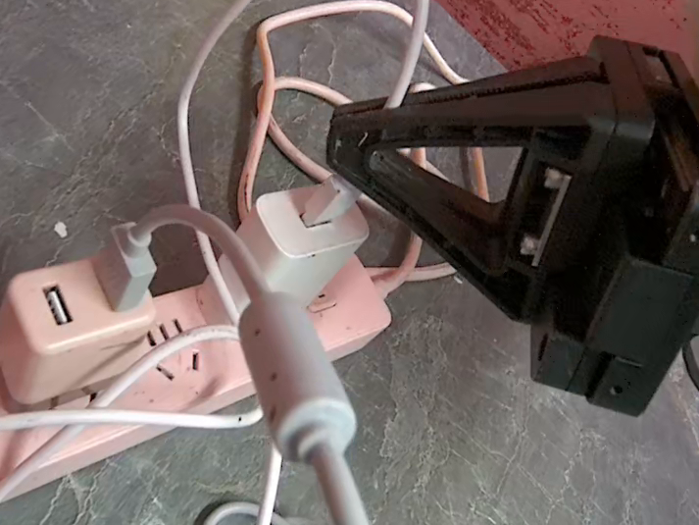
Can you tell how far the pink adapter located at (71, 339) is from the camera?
179mm

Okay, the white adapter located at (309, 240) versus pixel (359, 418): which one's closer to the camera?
the white adapter located at (309, 240)

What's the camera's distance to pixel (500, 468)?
345mm

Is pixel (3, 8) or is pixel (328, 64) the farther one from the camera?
pixel (328, 64)

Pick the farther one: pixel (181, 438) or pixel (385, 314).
pixel (385, 314)

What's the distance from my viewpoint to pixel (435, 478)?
319mm

